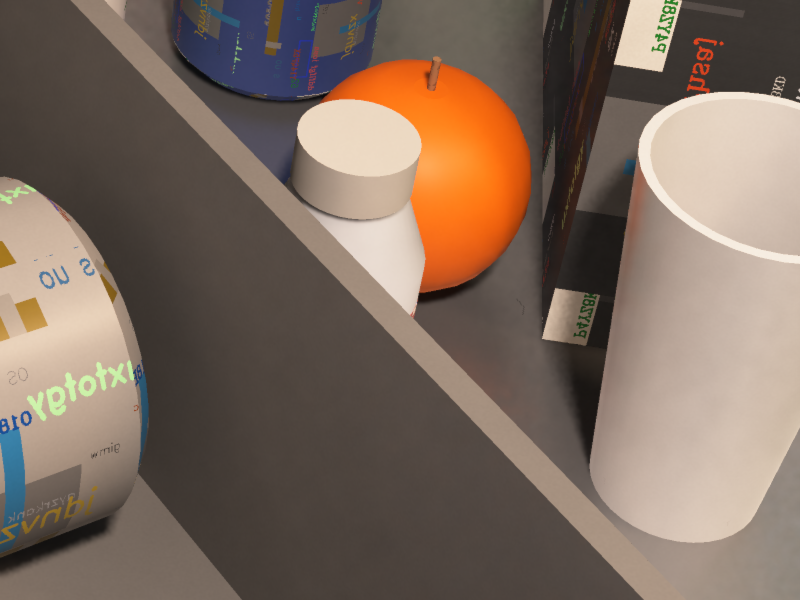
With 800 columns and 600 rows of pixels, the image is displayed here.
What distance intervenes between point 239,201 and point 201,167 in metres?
0.016

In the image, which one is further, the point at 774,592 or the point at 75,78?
the point at 774,592

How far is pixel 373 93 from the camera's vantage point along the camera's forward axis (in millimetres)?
694

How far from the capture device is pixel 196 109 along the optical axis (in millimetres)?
576

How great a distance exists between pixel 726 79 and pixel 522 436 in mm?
181

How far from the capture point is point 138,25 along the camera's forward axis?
80.5cm

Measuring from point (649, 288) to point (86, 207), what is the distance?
144mm

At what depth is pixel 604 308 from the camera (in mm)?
709

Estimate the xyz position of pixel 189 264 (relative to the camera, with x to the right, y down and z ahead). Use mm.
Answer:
(-50, -8, 591)

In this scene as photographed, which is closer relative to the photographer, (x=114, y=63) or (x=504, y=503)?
(x=504, y=503)

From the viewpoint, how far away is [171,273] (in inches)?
23.61

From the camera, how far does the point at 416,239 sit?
1.986ft

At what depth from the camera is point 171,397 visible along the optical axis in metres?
0.619

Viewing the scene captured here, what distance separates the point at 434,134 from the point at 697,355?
0.112 metres

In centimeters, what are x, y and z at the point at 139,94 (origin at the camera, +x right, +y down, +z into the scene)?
(-6.2, -4.9, 58.6)

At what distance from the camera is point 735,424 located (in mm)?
630

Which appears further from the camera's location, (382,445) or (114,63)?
(114,63)
